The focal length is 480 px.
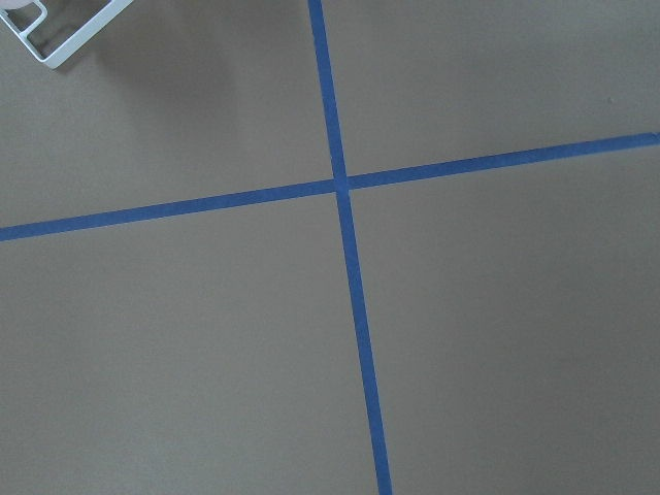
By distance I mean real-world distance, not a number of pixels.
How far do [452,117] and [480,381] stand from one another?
0.197 m

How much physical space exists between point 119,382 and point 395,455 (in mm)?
215

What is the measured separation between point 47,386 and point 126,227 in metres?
0.136

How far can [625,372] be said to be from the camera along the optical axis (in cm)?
35.3

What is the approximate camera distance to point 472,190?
355mm

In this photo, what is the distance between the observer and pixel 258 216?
0.360 m

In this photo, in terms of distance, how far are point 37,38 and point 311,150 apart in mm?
226

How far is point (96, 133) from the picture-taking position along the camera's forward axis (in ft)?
1.191

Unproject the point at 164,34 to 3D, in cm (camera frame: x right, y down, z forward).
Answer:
(-12.5, -16.3, 36.1)

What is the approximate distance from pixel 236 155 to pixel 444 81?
6.47 inches

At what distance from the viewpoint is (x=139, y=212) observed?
1.189ft

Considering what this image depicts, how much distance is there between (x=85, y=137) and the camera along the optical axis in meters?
0.363

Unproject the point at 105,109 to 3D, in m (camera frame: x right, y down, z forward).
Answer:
(-0.170, -0.106, 0.363)

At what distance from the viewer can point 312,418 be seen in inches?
14.14

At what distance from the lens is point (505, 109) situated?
355 millimetres

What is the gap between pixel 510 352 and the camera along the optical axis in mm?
355

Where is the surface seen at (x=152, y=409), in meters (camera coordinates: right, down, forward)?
(-0.135, 0.121, 0.363)

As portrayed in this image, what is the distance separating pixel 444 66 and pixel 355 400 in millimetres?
257
